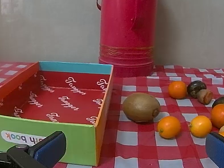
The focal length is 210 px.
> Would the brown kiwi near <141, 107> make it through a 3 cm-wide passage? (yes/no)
no
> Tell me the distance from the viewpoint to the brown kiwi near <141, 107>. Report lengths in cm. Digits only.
33.0
